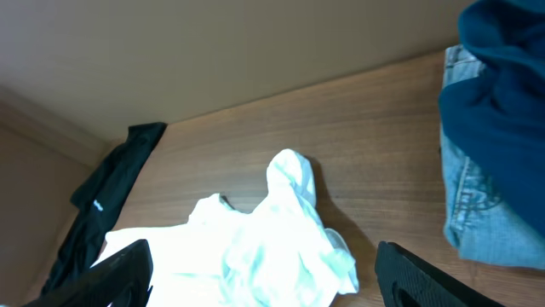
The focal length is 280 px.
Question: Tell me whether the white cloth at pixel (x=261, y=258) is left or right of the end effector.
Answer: Easy: left.

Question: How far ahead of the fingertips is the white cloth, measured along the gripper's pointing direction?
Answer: 7.7 inches in the pointing direction.

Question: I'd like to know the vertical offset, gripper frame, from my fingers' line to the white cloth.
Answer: I'd say 7.9 inches down.

